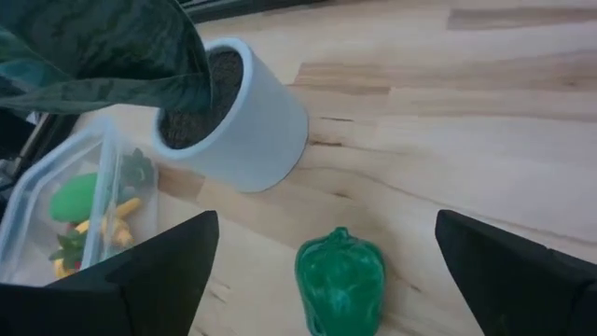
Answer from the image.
the pepper at <340, 278> distance from lens	6 in
point <28, 43> distance from lens	4 in
point <175, 100> distance from lens	7 in
point <198, 259> distance from lens	4 in
